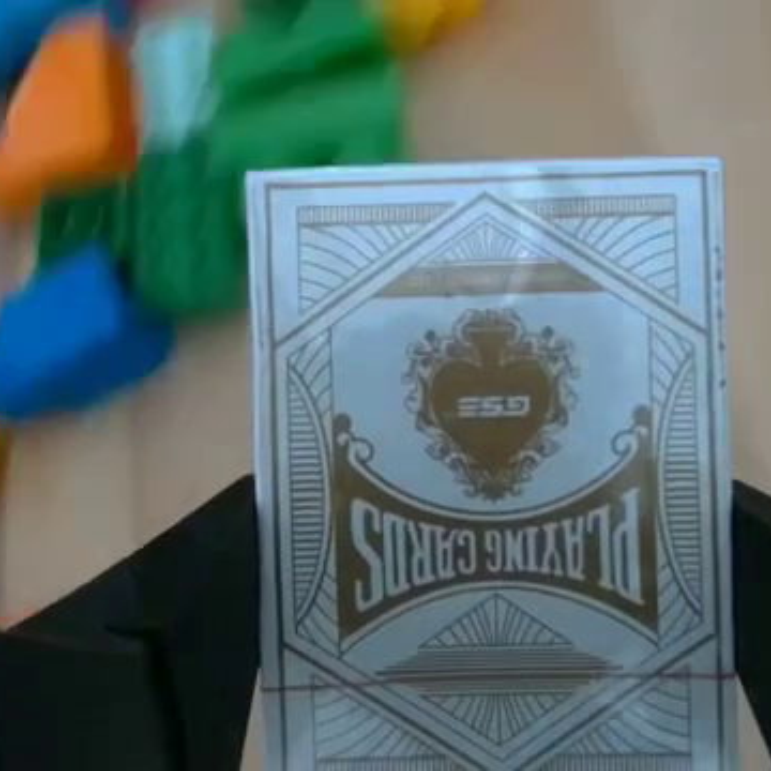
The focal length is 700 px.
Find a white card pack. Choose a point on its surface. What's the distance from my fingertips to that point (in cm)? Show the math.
Where the fingertips would meet: at (489, 507), depth ≈ 10.9 cm
White card pack: at (495, 461), depth ≈ 9.7 cm
Forward = object depth - fingertip depth = 9.7 - 10.9 = -1.2 cm
Right of the fingertips ≈ 0.0 cm
Down from the fingertips ≈ -0.8 cm
Total distance = √(forward² + right² + down²) = √((-1.2)² + 0.0² + (-0.8)²) = 1.4 cm
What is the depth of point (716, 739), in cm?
9.3
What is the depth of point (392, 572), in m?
0.095
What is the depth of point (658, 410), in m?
0.097
